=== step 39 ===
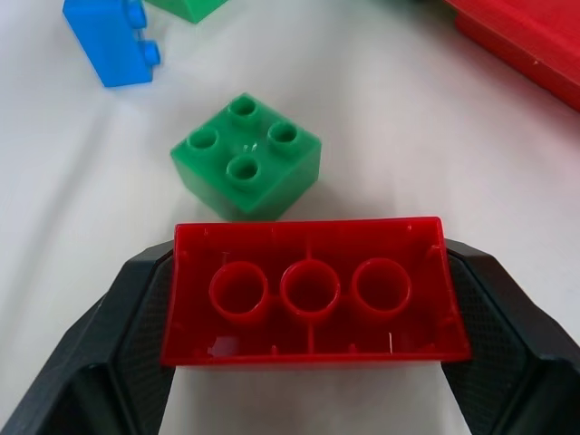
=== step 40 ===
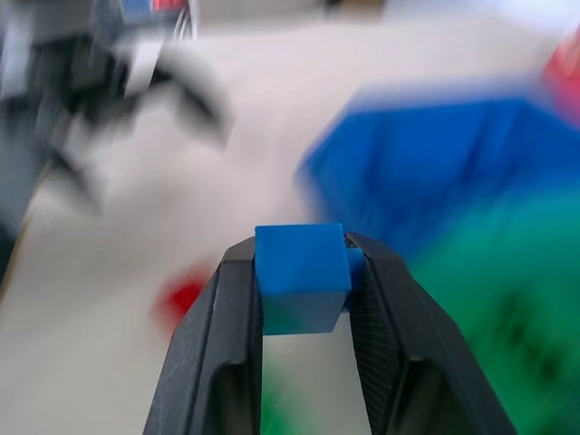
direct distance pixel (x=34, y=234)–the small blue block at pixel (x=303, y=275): 9.9in
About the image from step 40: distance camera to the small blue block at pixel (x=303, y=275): 3.0in
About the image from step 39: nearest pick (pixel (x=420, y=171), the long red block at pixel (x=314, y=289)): the long red block at pixel (x=314, y=289)
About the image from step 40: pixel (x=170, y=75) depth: 8.9in
